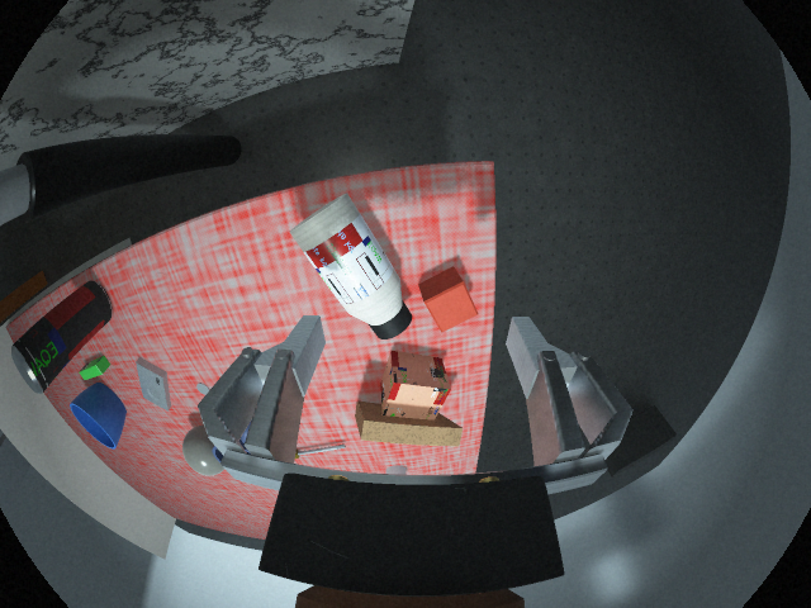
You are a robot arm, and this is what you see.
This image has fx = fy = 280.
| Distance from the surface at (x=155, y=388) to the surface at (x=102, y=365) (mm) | 104 |
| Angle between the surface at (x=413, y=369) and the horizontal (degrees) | 90 |
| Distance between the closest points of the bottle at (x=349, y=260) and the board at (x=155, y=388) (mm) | 247 |
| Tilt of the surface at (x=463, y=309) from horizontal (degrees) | 0 |
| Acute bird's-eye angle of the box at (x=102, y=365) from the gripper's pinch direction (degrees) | 13 |
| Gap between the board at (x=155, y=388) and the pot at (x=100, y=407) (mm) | 94 |
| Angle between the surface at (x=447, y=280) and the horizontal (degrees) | 90 |
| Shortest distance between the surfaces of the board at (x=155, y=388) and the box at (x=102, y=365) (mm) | 68 |
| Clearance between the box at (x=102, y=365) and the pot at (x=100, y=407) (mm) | 14 |
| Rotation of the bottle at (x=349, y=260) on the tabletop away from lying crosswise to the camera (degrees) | 62 |
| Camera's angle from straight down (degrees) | 30 |
